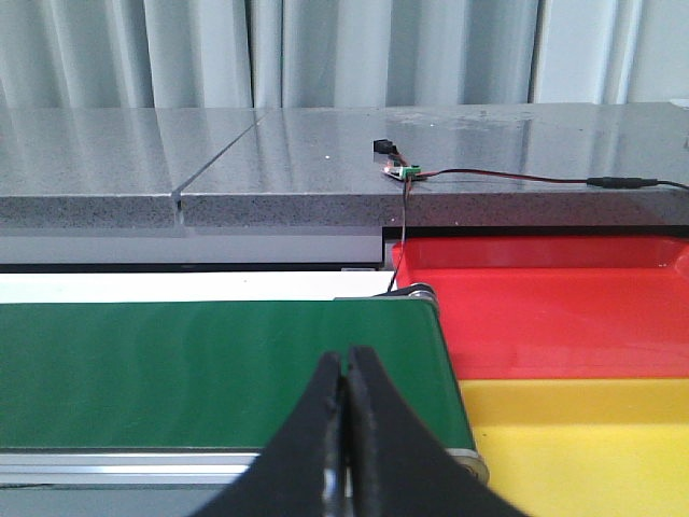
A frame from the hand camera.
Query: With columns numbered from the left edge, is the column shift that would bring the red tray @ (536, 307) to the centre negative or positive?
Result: Negative
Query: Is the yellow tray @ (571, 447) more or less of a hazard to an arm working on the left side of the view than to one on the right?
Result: Less
